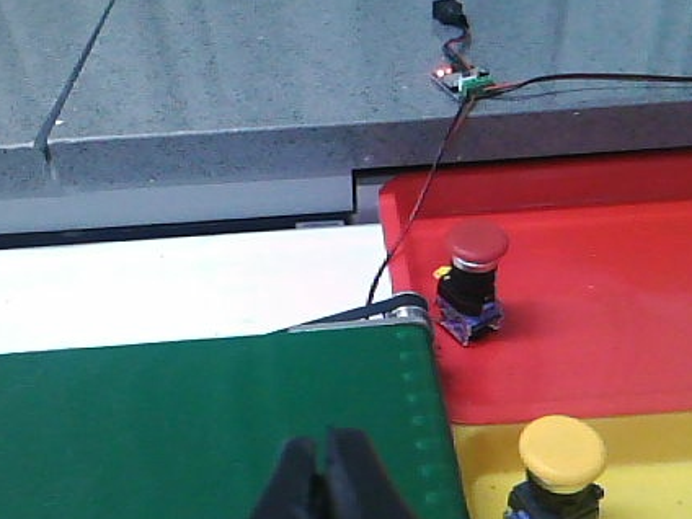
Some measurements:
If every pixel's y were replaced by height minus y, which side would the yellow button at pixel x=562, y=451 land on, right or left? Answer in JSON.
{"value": "right"}

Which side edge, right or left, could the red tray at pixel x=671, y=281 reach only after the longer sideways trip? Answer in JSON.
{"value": "left"}

